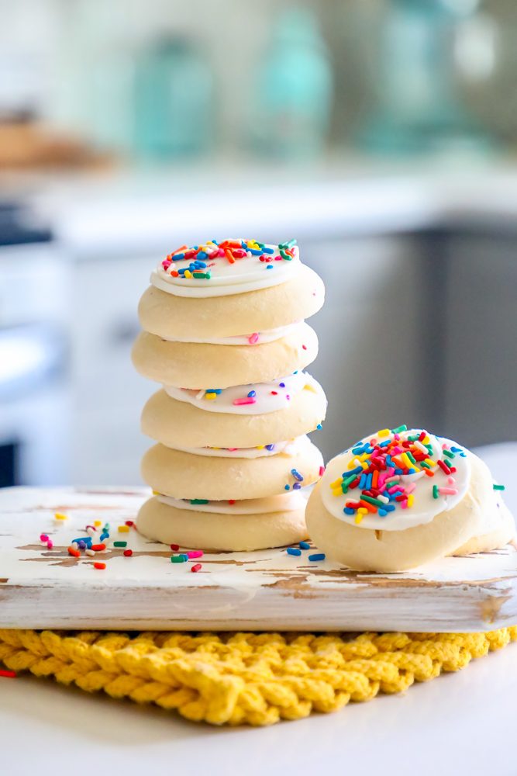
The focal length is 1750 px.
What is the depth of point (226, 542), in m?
0.607
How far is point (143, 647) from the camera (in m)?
0.563
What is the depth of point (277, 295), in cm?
60.4
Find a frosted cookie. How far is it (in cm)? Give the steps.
Location: (235, 414)
Edge pixels: (142, 424), (325, 405)
Size in the image = √((325 − 142)² + (424 − 405)²) = 184 px
Physical size ≈ 6.4 cm
Distance from the camera = focal length × physical size ÷ size in the image = 1750 × 6.4 ÷ 184 = 60.9 cm
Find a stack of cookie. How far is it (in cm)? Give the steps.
Location: (230, 396)
Edge pixels: (225, 549), (235, 240)
Size in the image = √((235 − 225)² + (549 − 240)²) = 309 px
Physical size ≈ 10.8 cm
Distance from the camera = focal length × physical size ÷ size in the image = 1750 × 10.8 ÷ 309 = 61.2 cm
